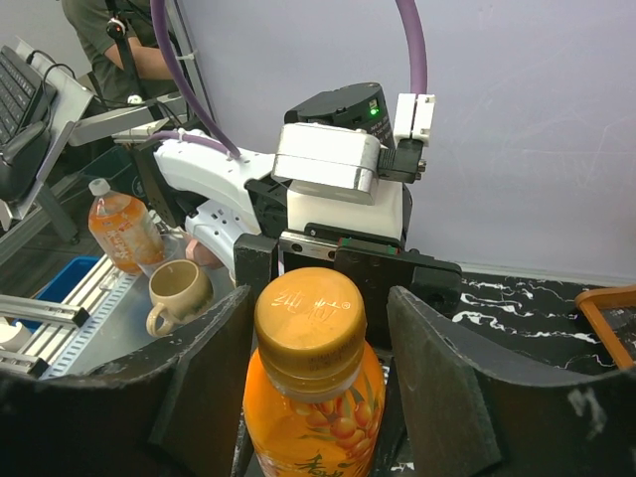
If the image were mirrored left-to-right, which side would the beige mug near 182,293 be on relative to the orange cap near 310,320, left or right?
A. right
B. left
A
If only the right half of the picture were kept, would the part of the keyboard near 25,101 be cropped out?
A. yes
B. no
A
Mirror the photo across its vertical centre line. From the orange cap near 310,320, which way is the beige mug near 182,293 now, right or left?
A. right
B. left
A
Would it be a mistake to say the beige mug near 182,293 is farther from the camera than the orange cap near 310,320?
A. yes
B. no
B
